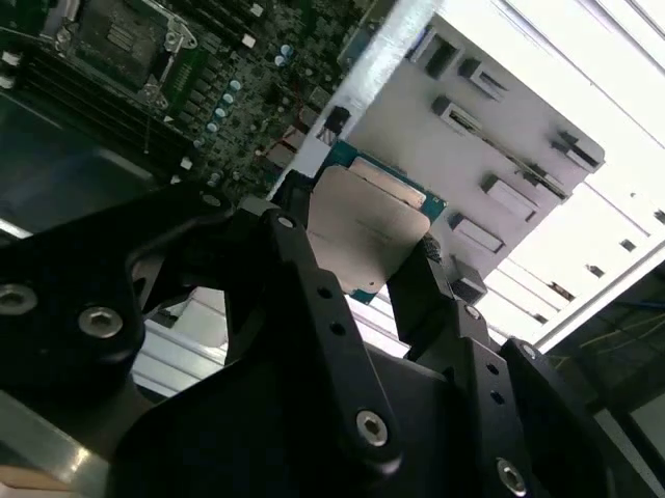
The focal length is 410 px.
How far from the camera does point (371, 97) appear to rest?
0.195 meters

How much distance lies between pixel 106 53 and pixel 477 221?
1.167 feet

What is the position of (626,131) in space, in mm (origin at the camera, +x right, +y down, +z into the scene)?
(267, -104, 368)

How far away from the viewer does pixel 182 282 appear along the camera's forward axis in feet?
0.337

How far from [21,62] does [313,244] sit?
32.3cm

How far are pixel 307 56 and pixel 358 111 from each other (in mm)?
155

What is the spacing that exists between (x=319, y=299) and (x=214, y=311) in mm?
195

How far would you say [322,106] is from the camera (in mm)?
327

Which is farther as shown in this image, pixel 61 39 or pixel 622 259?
pixel 622 259

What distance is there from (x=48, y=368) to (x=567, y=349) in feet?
5.753

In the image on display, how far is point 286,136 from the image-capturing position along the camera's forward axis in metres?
0.328

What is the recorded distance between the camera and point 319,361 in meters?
0.070

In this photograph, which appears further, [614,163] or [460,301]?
[614,163]

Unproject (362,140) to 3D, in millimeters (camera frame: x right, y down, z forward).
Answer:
(28, -95, 369)

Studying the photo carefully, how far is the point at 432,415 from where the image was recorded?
81 mm

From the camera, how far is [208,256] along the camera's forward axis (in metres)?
0.104

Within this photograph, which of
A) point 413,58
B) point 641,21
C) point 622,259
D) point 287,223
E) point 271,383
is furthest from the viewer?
point 622,259

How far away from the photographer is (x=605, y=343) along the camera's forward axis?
1.500 metres

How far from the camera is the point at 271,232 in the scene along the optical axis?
10.4cm

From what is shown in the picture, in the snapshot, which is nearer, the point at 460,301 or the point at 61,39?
the point at 460,301

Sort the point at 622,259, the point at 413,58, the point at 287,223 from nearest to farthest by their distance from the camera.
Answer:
the point at 287,223, the point at 413,58, the point at 622,259

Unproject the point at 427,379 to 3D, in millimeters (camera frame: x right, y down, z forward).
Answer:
(21, 29, 90)
